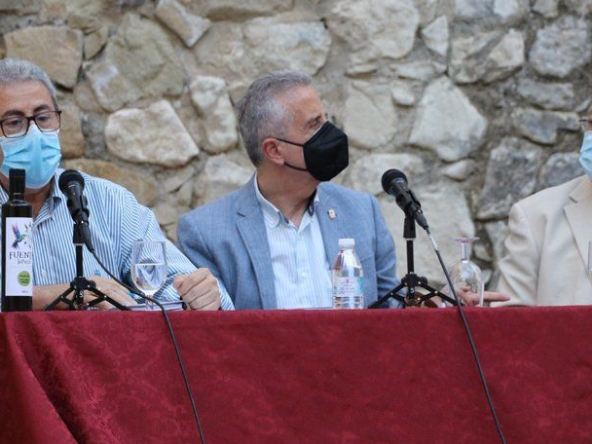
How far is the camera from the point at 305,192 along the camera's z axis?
7622mm

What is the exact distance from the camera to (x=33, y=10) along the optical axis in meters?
8.59

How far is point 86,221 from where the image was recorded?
5059mm

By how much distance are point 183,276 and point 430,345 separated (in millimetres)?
1283

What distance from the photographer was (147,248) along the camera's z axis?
5.42 meters

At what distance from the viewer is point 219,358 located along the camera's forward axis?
4700 mm

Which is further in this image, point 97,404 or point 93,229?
point 93,229

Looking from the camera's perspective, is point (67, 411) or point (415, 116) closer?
point (67, 411)

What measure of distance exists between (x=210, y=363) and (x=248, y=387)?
0.30 feet

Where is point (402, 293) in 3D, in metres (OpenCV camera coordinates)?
(0.35, 0.24, 7.79)

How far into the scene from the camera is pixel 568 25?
9228 millimetres

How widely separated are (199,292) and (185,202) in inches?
114

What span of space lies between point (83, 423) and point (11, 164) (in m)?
2.25

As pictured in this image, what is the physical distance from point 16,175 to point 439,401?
104cm

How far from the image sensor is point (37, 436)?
14.0 ft

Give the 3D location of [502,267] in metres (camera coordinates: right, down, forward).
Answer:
(0.67, 0.15, 7.64)

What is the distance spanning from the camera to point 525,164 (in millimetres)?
9165

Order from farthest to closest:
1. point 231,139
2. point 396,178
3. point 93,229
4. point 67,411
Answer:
point 231,139
point 93,229
point 396,178
point 67,411

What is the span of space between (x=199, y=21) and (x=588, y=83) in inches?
61.3

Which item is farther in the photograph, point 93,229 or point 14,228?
point 93,229

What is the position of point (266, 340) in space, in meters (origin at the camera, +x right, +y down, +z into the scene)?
(-0.06, 0.24, 4.76)

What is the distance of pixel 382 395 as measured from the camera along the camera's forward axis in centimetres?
484

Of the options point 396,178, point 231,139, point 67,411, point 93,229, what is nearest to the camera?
point 67,411
